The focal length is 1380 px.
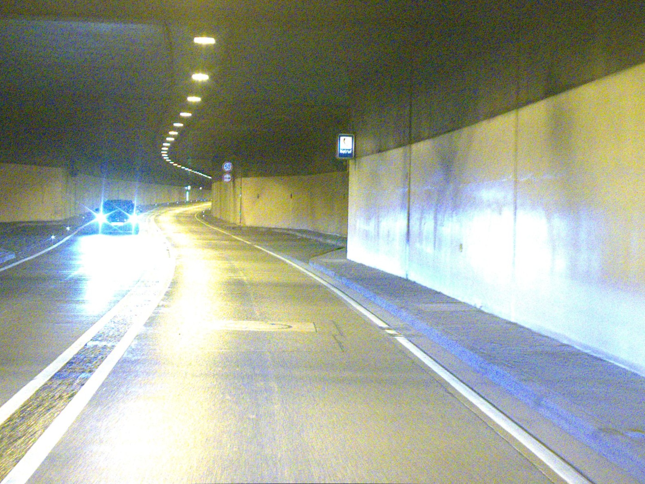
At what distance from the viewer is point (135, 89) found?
1769 inches

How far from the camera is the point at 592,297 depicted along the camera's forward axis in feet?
44.8

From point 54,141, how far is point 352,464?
209 feet

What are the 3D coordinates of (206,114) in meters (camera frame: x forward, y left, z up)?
(55.24, 4.65, 5.07)

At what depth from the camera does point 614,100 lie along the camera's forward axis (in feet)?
42.5

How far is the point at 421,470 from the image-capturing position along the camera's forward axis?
8.09 m

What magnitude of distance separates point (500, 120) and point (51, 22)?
11.7 m

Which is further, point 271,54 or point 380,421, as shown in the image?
point 271,54

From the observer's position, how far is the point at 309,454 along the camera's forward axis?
844 centimetres

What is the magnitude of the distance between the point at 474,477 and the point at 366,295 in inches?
598

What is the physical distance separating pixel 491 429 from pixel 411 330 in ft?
23.8

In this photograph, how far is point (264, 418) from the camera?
985 cm

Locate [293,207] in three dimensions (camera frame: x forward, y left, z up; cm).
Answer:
(6958, 146, 173)

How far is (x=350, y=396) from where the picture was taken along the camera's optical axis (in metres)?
10.9

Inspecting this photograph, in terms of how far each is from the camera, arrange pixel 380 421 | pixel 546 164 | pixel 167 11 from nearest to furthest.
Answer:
pixel 380 421, pixel 546 164, pixel 167 11

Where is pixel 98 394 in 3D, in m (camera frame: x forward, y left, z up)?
(10.78, 1.75, -1.18)

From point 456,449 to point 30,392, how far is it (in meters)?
3.85

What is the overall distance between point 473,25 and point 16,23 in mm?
10702

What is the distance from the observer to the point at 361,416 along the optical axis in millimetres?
10081

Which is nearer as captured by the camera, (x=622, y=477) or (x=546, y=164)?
(x=622, y=477)

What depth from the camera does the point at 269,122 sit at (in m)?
62.8

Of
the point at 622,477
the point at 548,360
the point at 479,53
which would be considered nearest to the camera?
the point at 622,477

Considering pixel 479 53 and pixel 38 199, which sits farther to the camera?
pixel 38 199
